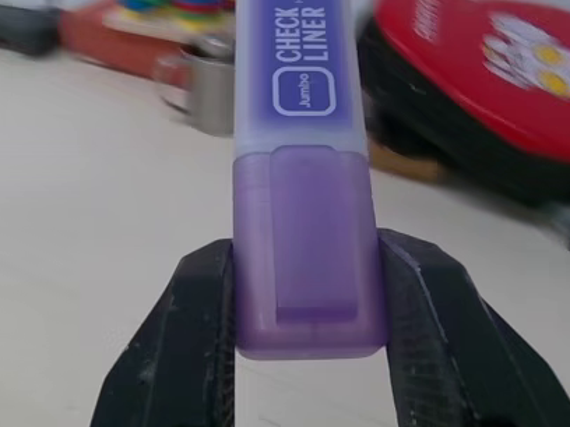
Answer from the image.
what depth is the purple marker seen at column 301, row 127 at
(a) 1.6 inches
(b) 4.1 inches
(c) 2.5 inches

(b) 4.1 inches

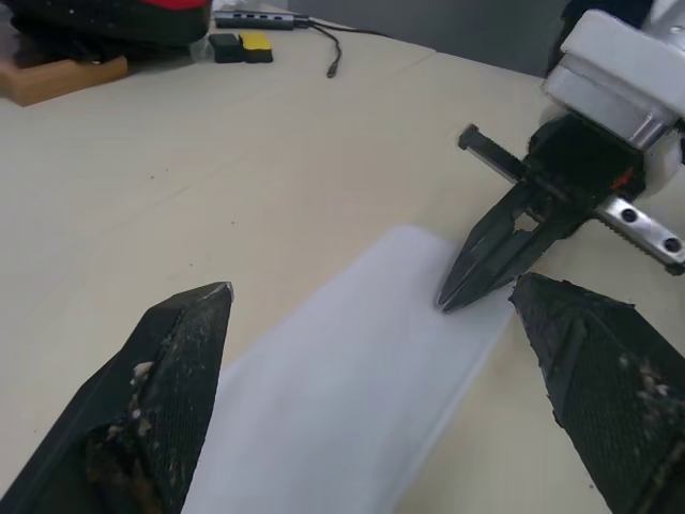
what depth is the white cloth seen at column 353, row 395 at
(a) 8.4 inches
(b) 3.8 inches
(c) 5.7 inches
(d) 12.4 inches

(a) 8.4 inches

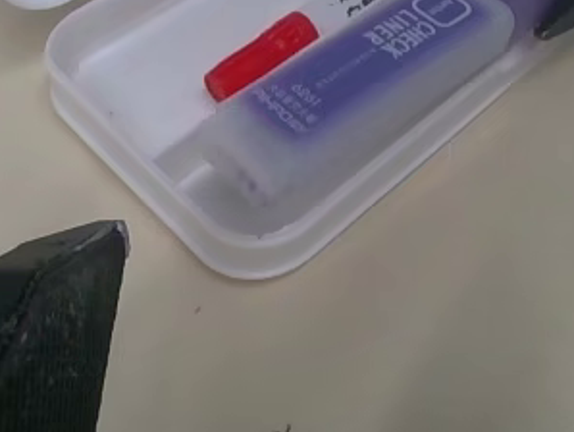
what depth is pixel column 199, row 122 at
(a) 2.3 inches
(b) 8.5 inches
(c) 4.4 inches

(b) 8.5 inches

